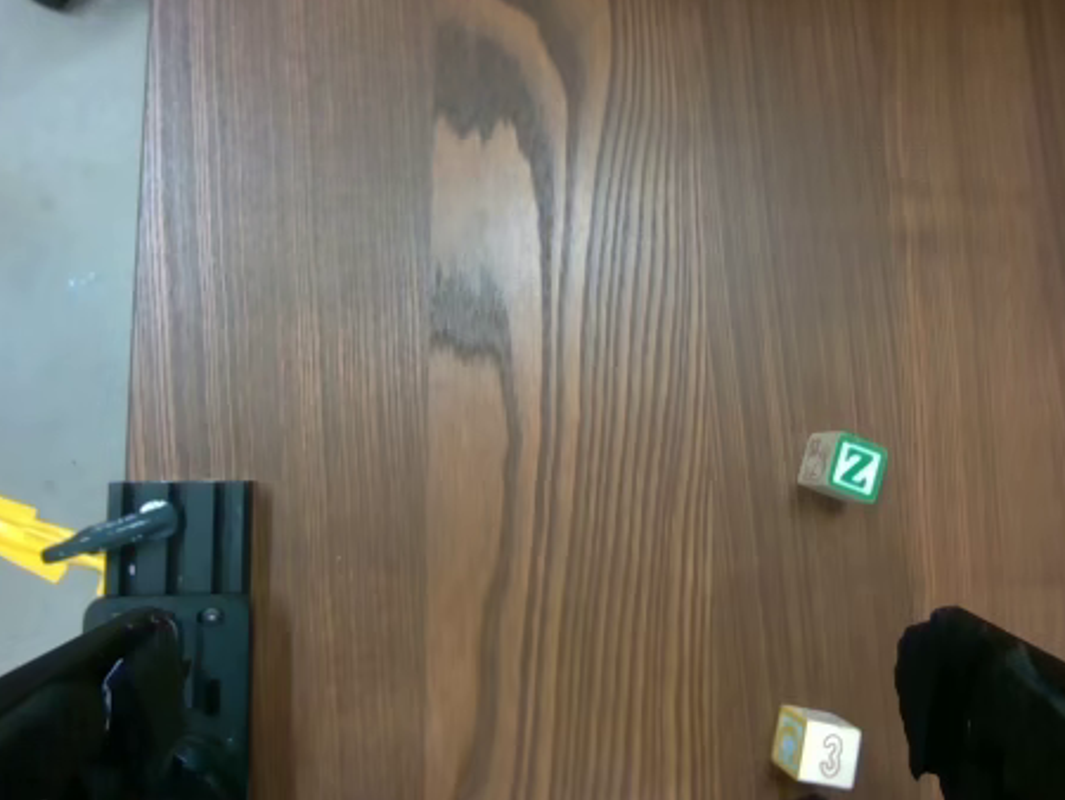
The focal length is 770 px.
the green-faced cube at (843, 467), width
The green-faced cube at (843, 467) measures 1.6 inches across.

